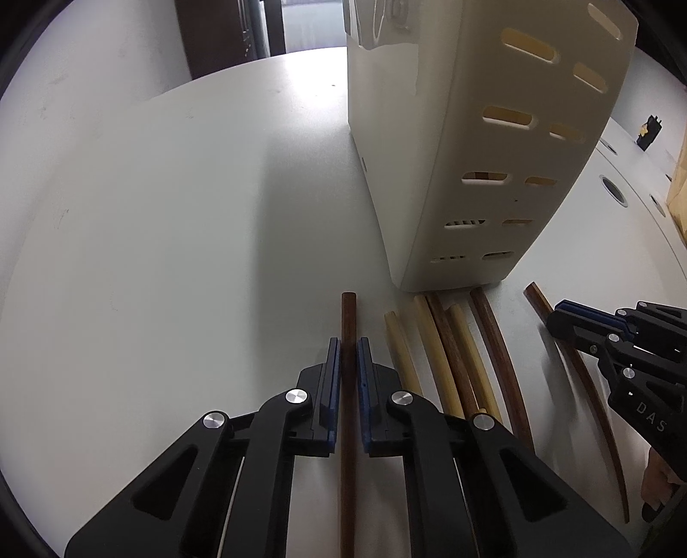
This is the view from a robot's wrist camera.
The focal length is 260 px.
Q: How far into the scene is the dark brown chopstick seen at (348, 318), counting from the camera, in millimeters? A rough figure will do.
A: 133mm
Q: Please report the distance between the lens and the surface at (349, 385). (Unit: millimeters) A rough figure will do.
A: 116mm
Q: camera distance: the cream utensil holder seen at (468, 142) less than the white table seen at (172, 223)?
A: yes
Q: I'd like the distance from the camera to the surface at (533, 308). (Unit: millimeters) A rough figure will do.
A: 137mm
Q: Camera-to-surface at (348, 409) range, in millimeters? A rough figure will do.
A: 111mm
Q: distance from the cream utensil holder seen at (468, 142) to the white table seen at (172, 223), in millimeters? A rough figure will do.
A: 210mm
Q: What is the distance between the camera and the surface at (247, 124), in millimeters? A rough figure will do.
A: 252mm
